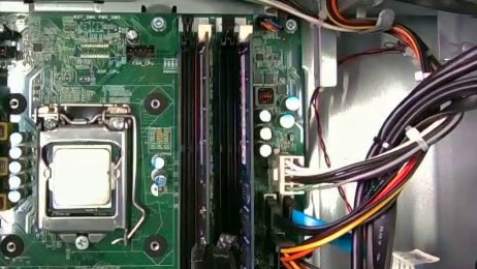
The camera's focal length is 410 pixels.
Report the longest visible dimension of the CPU socket at (84,152). In m, please. Digits only.
Answer:
0.067
Can I get the width of the CPU socket at (84,152) (m)? Digits only.
Answer:
0.047
Quick one: depth of the CPU socket at (84,152) (m)? Digits only.
Answer:
0.212
